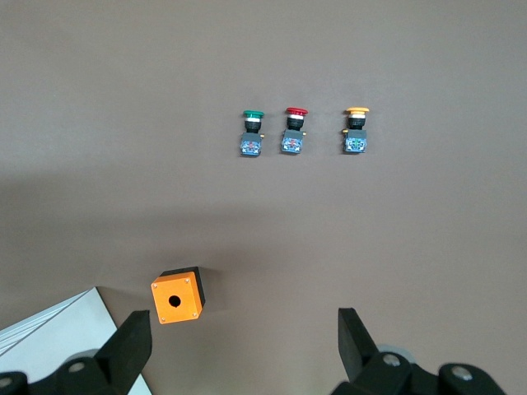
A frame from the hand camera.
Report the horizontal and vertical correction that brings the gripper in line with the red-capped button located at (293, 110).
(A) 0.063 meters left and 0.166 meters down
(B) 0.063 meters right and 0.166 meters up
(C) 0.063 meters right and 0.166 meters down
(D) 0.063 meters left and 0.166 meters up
(B)
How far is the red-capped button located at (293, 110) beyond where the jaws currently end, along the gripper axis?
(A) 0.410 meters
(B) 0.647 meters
(A)
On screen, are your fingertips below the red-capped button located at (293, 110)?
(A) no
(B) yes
(B)
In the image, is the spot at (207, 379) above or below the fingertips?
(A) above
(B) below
(B)
